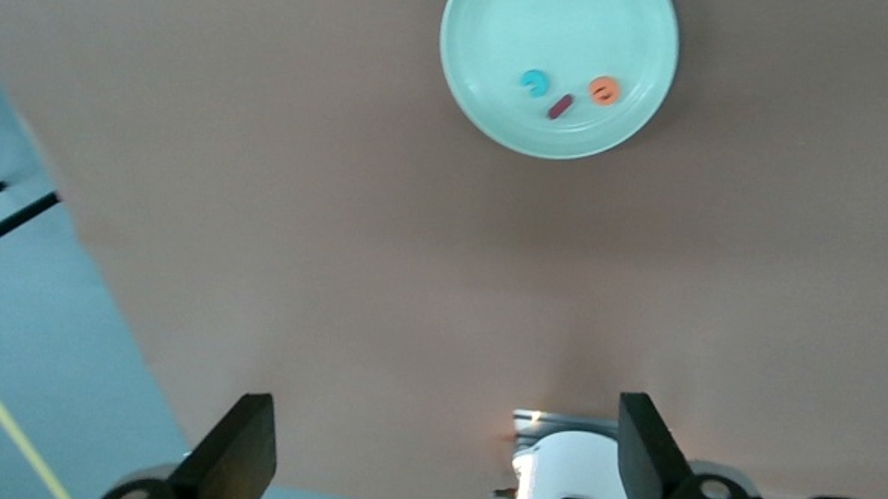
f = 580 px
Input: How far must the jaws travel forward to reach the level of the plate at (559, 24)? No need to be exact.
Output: ~35 centimetres
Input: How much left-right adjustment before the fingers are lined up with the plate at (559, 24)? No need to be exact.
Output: 7 centimetres to the right
